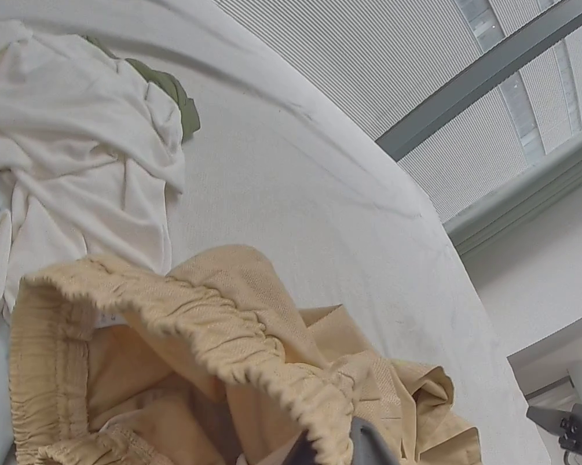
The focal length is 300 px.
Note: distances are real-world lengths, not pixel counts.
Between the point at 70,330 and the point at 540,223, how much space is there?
2303 mm

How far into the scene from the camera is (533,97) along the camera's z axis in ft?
3.866

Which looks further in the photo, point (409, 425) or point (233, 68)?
point (233, 68)

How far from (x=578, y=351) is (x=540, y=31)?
2033 mm

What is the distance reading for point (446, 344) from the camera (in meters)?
0.516

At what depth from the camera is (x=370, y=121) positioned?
1.382 m

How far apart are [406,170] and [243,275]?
1.558 m

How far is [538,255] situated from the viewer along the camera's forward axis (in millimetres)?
1556

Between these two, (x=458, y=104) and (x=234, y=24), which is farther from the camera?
(x=458, y=104)

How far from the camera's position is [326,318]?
0.230 m

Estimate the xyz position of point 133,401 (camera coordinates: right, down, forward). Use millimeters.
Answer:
(-89, 88, 140)

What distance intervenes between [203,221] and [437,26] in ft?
4.463

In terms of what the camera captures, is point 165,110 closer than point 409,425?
No

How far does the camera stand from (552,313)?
4.572 ft

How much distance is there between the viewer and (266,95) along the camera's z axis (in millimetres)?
592

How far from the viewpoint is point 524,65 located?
3.416ft

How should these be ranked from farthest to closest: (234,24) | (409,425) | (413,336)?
(234,24), (413,336), (409,425)

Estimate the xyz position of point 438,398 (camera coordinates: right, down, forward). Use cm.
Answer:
(14.6, 16.7, 25.1)

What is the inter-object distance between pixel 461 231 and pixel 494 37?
1.125m

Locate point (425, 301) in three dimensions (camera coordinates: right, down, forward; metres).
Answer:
(0.273, 0.139, 0.563)

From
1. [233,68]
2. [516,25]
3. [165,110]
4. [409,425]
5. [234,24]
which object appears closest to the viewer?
[409,425]

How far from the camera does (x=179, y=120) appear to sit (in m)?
0.280

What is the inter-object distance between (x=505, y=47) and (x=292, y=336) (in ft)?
5.433
